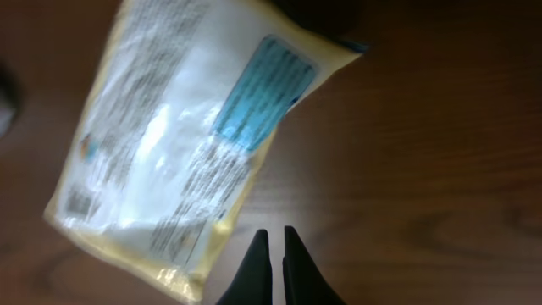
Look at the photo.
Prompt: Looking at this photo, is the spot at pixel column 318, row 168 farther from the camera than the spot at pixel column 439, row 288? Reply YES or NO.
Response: NO

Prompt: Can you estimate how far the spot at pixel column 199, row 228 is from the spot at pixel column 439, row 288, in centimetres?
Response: 22.4

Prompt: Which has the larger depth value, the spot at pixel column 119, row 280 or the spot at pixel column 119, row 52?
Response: spot at pixel column 119, row 280

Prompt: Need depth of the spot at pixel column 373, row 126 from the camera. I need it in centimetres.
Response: 19.9

